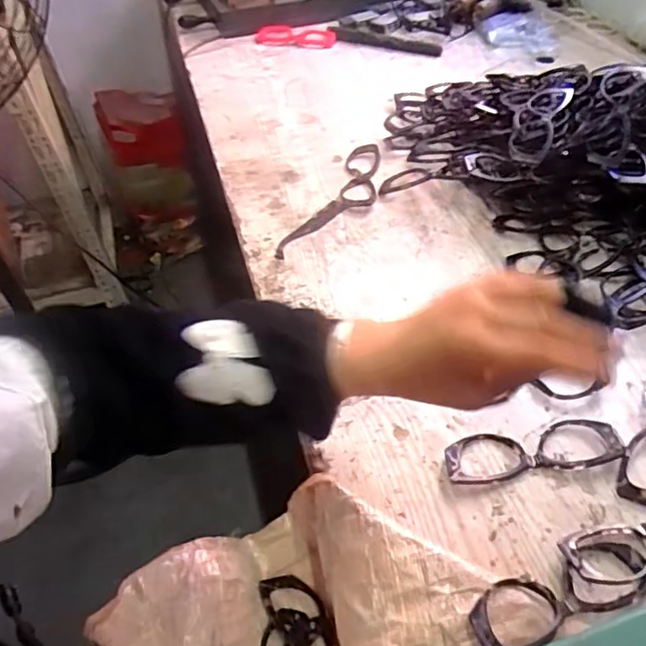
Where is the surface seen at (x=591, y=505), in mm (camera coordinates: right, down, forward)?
(218, 148, 460)

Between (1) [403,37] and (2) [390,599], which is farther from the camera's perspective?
(1) [403,37]

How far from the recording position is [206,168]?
1.649 meters

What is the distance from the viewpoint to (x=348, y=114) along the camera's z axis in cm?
95.6

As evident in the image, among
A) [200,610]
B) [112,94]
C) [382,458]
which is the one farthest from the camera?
[112,94]

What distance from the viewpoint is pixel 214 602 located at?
1.526 feet

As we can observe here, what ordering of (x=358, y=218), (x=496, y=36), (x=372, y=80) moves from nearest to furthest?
(x=358, y=218) → (x=372, y=80) → (x=496, y=36)

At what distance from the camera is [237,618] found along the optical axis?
1.622 ft

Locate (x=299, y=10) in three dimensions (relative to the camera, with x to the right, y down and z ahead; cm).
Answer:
(-4.1, -60.6, 116.5)

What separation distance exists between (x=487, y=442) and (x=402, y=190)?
0.396m

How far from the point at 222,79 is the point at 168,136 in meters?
0.586

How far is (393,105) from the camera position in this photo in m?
0.984

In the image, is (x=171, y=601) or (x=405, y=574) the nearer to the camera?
(x=405, y=574)

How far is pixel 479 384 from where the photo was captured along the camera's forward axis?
370mm

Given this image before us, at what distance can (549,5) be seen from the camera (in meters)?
1.210

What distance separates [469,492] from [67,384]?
1.004 feet

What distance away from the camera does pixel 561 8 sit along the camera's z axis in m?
1.203

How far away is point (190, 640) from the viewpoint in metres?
0.424

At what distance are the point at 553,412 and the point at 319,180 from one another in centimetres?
45.8

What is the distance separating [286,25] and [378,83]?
26.4 centimetres

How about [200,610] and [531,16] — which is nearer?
[200,610]

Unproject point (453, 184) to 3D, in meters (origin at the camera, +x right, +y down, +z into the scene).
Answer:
(0.178, -0.188, 0.793)
